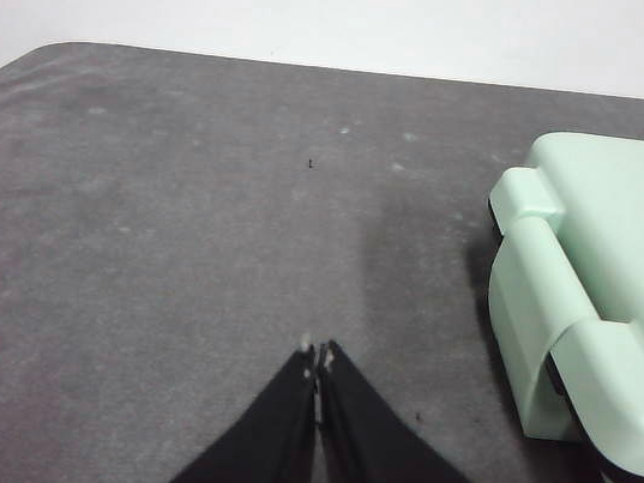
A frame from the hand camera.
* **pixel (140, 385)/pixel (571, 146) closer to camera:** pixel (140, 385)
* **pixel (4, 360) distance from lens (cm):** 26
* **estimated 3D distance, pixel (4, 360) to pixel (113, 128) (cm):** 27
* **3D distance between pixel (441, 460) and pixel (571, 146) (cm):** 28
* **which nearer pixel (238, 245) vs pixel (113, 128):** pixel (238, 245)
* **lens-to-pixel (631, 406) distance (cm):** 17
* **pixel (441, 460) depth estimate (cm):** 8
